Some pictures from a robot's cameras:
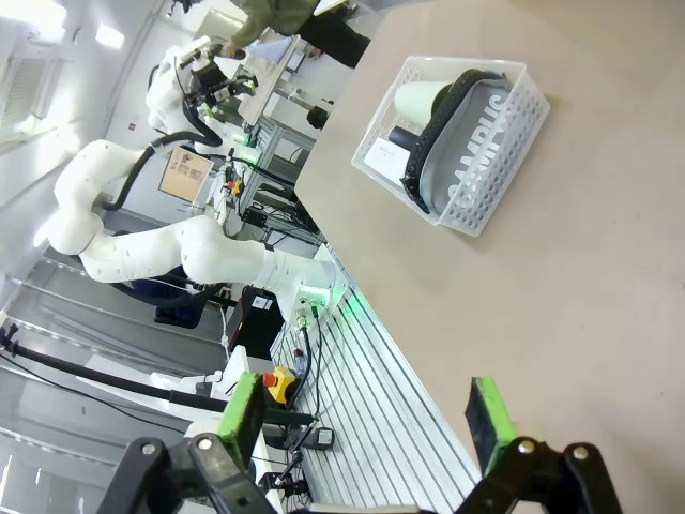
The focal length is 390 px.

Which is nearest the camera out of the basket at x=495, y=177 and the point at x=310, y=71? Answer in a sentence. Of the point at x=310, y=71 and the basket at x=495, y=177, the one nearer the lens is the basket at x=495, y=177.
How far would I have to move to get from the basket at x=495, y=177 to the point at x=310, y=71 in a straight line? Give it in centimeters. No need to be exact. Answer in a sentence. The distance separating the basket at x=495, y=177 and the point at x=310, y=71 is roughly 464 cm.
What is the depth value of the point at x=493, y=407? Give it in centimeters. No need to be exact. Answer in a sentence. The estimated depth of the point at x=493, y=407 from the camera is 11 cm.
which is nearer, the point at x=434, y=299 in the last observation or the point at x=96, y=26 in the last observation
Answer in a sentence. For the point at x=434, y=299 in the last observation versus the point at x=96, y=26 in the last observation, closer to the camera is the point at x=434, y=299 in the last observation.
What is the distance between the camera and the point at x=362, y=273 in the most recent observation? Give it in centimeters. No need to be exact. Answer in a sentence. The point at x=362, y=273 in the most recent observation is at a depth of 66 cm.
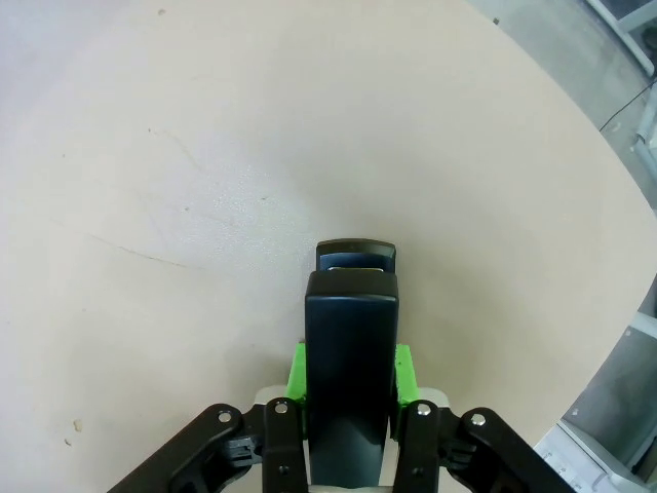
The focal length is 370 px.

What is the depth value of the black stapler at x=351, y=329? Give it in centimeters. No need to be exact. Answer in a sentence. The camera is separated from the black stapler at x=351, y=329 by 11 cm.
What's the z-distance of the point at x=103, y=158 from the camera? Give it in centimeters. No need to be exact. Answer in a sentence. In camera coordinates, the point at x=103, y=158 has a depth of 16 cm.
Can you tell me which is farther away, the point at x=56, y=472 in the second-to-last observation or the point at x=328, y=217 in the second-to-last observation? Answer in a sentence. Of the point at x=56, y=472 in the second-to-last observation and the point at x=328, y=217 in the second-to-last observation, the more remote from the camera is the point at x=56, y=472 in the second-to-last observation.
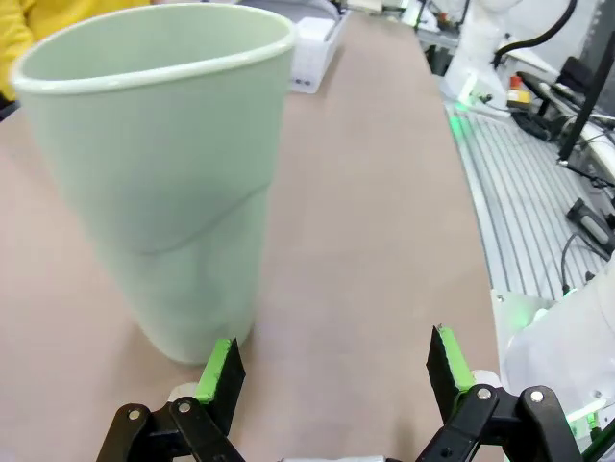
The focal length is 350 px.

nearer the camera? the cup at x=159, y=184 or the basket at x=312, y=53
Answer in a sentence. Between the cup at x=159, y=184 and the basket at x=312, y=53, the lens is nearest to the cup.
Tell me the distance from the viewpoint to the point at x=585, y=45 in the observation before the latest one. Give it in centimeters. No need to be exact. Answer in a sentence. The point at x=585, y=45 in the observation before the latest one lies at roughly 96 cm from the camera.
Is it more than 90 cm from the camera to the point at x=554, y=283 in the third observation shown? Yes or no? no
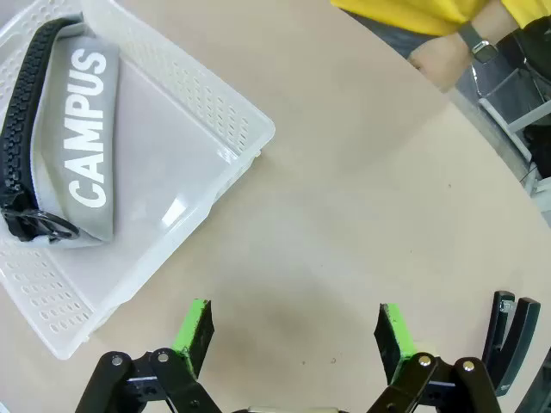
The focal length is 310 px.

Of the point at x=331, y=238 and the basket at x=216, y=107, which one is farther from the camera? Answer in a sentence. Comparing the point at x=331, y=238 and the basket at x=216, y=107, the more distant object is the point at x=331, y=238.
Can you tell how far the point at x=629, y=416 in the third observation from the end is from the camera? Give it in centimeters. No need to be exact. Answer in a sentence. Along the camera's viewing axis, the point at x=629, y=416 in the third observation from the end is 113 cm out.
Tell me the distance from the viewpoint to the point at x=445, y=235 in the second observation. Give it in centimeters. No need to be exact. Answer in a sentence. From the lens, the point at x=445, y=235 in the second observation is about 16 cm away.
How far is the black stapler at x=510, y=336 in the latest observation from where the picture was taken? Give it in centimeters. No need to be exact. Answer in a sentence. From the lens, the black stapler at x=510, y=336 in the latest observation is about 25 cm away.
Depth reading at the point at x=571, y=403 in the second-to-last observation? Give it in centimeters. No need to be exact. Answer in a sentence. Relative to the camera, the point at x=571, y=403 in the second-to-last observation sits at a depth of 25 cm.
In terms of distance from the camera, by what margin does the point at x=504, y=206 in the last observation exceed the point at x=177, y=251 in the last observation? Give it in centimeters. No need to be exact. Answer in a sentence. Subtracting the depth of the point at x=177, y=251 in the last observation from that of the point at x=504, y=206 in the last observation gives 5 cm.
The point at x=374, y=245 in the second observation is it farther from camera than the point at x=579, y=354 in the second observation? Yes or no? no
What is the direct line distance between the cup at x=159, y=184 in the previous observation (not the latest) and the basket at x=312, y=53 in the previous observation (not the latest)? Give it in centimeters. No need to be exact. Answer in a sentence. Measured point to point, the cup at x=159, y=184 in the previous observation (not the latest) and the basket at x=312, y=53 in the previous observation (not the latest) are 36 cm apart.
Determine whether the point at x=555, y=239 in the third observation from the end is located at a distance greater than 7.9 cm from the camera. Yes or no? yes
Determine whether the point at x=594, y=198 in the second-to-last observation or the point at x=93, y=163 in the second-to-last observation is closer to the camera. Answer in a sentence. Comparing how far the point at x=594, y=198 in the second-to-last observation and the point at x=93, y=163 in the second-to-last observation are from the camera, the nearer is the point at x=93, y=163 in the second-to-last observation.
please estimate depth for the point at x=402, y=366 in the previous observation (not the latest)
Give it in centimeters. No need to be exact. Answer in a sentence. The scene depth at the point at x=402, y=366 in the previous observation (not the latest) is 20 cm.
